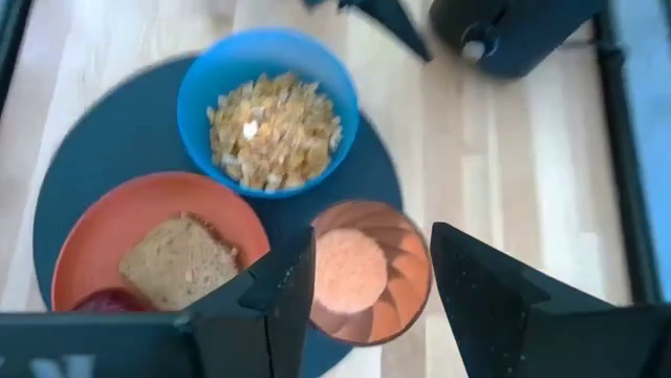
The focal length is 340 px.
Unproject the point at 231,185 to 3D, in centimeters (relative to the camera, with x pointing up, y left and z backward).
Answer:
(0.3, 9.4, -31.4)

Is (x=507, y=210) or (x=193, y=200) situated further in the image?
(x=507, y=210)

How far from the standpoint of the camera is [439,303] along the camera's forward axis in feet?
1.215

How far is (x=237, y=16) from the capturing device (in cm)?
42.9

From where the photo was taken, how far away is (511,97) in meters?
0.433

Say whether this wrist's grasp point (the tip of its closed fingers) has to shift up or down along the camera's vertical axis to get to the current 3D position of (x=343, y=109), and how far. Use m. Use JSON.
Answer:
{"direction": "up", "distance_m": 0.103}

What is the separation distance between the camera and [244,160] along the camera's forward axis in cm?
34.4

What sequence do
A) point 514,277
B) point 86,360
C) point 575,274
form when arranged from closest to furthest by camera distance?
point 86,360 < point 514,277 < point 575,274

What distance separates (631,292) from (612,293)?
0.071 ft

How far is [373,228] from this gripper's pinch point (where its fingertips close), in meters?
0.110

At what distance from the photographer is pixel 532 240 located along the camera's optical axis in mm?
394

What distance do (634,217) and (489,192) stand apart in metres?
0.172

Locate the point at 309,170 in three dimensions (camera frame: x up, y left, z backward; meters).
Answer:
(0.018, 0.024, -0.350)

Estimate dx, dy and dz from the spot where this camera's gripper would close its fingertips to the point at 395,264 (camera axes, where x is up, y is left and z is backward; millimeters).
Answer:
(-28, -28, -103)

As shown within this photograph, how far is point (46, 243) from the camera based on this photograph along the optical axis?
35.0 centimetres

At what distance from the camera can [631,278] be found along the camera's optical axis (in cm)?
39.0

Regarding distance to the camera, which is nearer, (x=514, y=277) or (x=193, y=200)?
(x=514, y=277)

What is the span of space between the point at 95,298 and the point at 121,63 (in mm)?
277

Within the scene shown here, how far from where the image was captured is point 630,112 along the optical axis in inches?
16.76

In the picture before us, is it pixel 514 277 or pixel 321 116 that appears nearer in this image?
pixel 514 277

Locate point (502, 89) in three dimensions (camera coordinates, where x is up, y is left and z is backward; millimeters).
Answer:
(126, -216, -434)

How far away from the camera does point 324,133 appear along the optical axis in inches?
14.23

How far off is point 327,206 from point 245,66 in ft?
0.582

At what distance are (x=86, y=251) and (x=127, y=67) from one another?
0.217m

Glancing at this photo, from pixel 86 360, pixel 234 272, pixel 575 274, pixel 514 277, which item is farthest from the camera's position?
pixel 575 274

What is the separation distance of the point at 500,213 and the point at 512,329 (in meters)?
0.371

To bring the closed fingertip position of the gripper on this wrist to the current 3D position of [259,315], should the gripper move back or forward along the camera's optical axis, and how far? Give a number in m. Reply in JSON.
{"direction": "back", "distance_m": 0.051}
